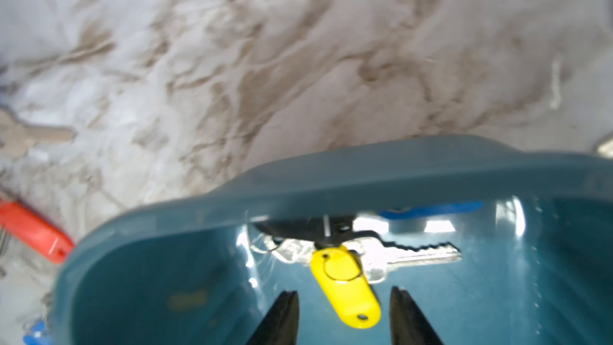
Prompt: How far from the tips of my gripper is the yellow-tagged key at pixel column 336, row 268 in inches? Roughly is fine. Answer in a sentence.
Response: The distance separating the yellow-tagged key at pixel column 336, row 268 from the fingertips is 1 inch.

